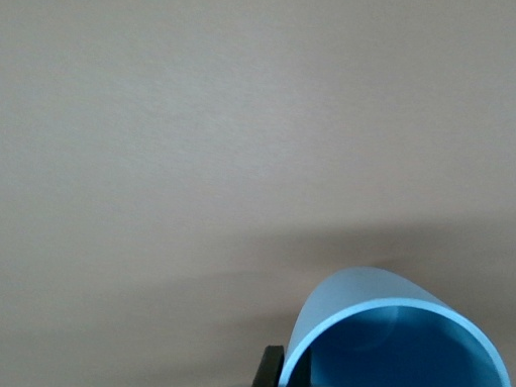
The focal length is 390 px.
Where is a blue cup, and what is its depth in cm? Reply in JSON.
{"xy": [384, 341], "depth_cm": 24.9}
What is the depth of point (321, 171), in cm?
28.8
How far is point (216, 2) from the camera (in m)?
0.27
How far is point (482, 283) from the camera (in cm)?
30.4
